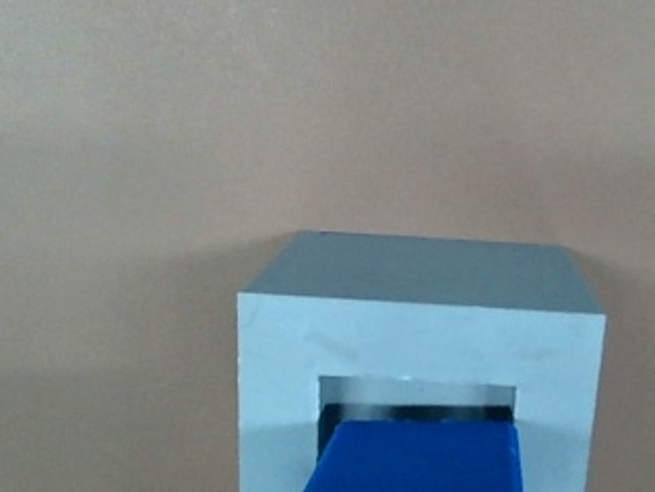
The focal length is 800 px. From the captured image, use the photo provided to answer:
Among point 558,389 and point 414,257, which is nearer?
point 558,389

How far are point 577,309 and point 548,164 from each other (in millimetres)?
79

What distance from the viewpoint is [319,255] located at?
241 mm

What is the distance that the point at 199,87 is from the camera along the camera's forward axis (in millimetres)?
270

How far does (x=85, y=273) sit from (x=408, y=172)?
0.378ft

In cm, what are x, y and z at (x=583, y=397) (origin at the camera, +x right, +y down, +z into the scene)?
(6.5, 3.8, 19.3)

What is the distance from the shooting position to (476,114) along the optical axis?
10.20 inches

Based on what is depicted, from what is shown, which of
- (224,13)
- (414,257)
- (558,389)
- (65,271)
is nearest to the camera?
(558,389)

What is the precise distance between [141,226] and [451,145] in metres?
0.11

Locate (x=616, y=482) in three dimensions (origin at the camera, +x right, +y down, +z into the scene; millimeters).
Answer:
(106, 88, 277)

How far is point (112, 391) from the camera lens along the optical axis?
0.969 feet

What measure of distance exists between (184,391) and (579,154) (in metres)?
0.16

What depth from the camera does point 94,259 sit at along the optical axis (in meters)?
0.29

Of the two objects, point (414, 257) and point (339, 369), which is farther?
point (414, 257)

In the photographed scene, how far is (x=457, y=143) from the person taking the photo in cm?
26.2

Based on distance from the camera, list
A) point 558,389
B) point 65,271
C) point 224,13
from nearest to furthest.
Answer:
1. point 558,389
2. point 224,13
3. point 65,271

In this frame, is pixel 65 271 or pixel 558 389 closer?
pixel 558 389

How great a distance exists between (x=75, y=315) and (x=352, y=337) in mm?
133

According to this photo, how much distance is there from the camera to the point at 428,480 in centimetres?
15.6

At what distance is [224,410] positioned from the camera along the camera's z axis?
0.29 meters

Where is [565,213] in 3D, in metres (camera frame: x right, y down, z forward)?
(0.080, -0.011, 0.261)

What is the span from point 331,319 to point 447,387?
0.03 m

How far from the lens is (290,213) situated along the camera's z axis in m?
0.27
